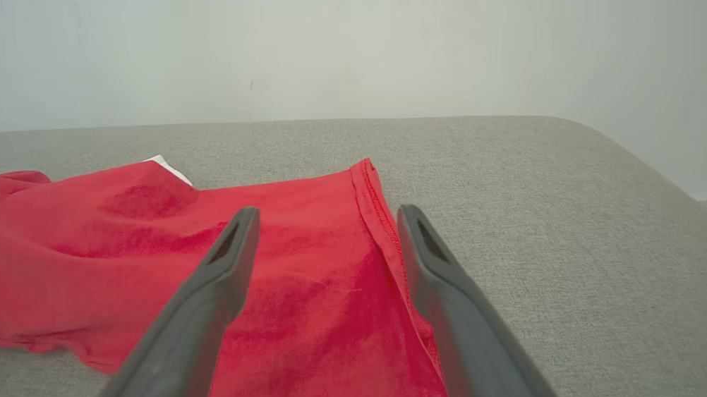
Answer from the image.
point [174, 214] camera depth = 24.3 cm
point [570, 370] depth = 18.8 cm
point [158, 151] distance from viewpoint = 37.6 cm
